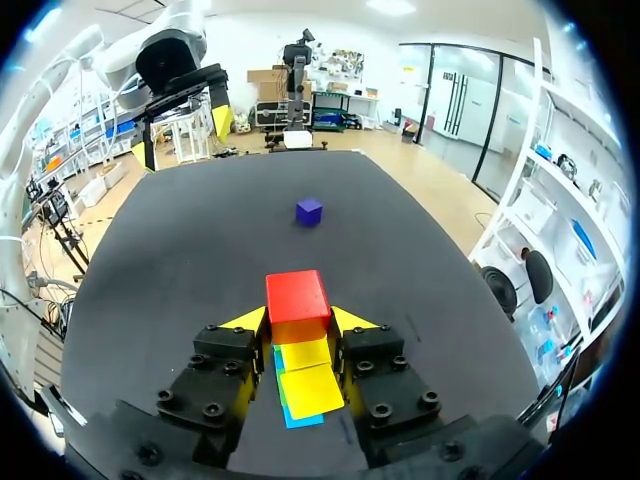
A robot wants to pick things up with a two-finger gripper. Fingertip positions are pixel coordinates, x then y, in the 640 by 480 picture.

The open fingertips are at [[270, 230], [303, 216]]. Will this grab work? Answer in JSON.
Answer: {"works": false, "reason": "finger_hits_object"}

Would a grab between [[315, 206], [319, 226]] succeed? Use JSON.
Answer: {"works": true}

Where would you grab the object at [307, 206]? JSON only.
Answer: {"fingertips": [[293, 223], [323, 210]]}

